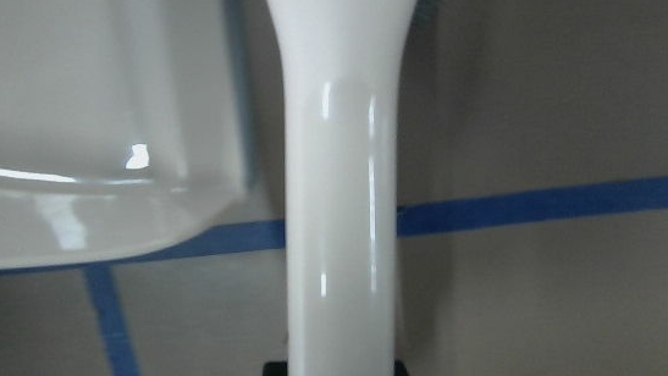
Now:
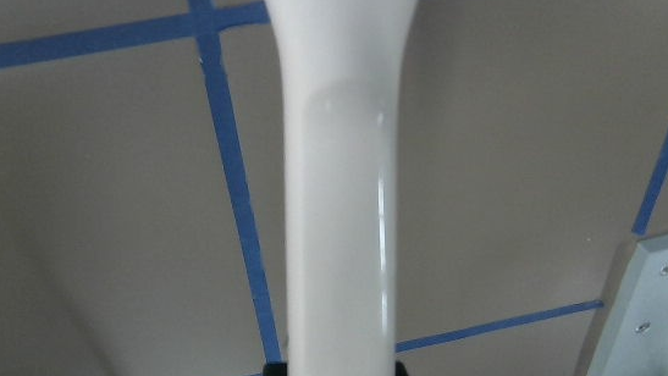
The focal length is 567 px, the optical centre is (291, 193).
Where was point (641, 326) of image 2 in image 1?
out of view
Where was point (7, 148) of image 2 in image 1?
out of view
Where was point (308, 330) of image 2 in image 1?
moved
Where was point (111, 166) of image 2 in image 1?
out of view
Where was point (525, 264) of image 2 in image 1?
out of view
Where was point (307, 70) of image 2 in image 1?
moved
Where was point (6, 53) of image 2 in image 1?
out of view
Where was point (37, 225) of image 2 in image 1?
out of view
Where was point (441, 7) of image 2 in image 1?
out of view
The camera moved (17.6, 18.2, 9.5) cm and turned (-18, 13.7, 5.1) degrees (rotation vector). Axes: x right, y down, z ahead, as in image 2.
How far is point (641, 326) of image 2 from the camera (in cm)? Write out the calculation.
Same point in image 1: out of view, so can't triangulate
Depth by eye ≈ 42.3 cm
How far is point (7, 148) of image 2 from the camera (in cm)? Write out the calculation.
Same point in image 1: out of view, so can't triangulate
Depth by eye ≈ 24.7 cm
